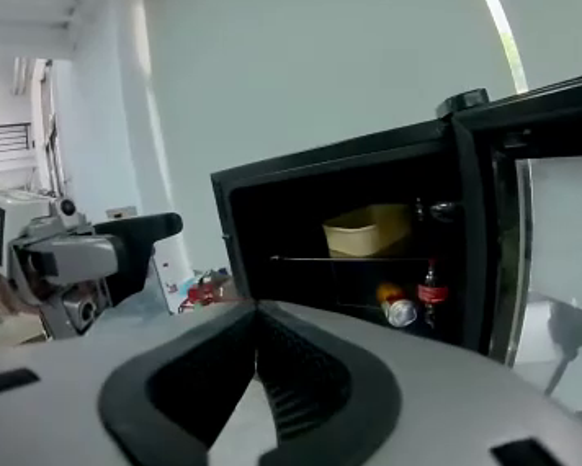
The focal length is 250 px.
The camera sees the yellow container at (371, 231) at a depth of 15 inches.
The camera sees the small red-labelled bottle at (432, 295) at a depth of 17 inches.
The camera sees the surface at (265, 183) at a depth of 14 inches.
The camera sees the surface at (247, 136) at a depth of 43 inches.
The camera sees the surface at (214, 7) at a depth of 36 inches.
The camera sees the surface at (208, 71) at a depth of 42 inches.
